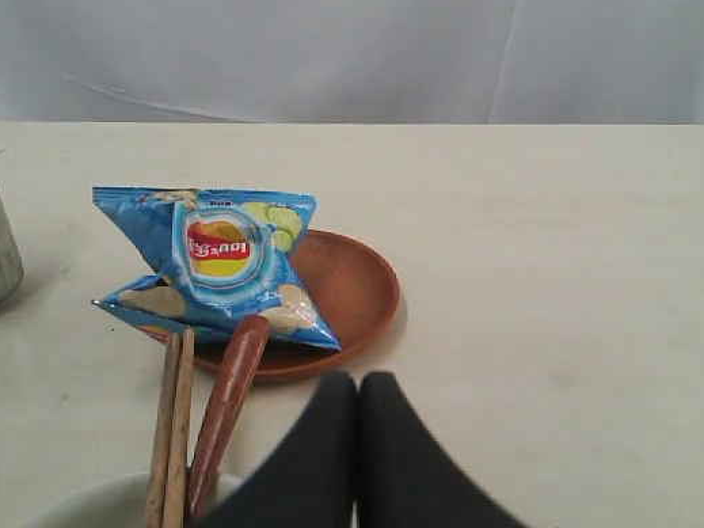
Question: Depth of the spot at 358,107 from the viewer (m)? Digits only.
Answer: 1.00

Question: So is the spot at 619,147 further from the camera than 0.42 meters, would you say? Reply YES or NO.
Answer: YES

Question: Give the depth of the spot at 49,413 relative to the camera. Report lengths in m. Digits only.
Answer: 0.36

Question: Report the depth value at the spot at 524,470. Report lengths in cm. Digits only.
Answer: 33

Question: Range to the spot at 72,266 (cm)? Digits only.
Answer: 47

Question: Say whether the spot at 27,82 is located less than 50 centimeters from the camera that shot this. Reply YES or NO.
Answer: NO

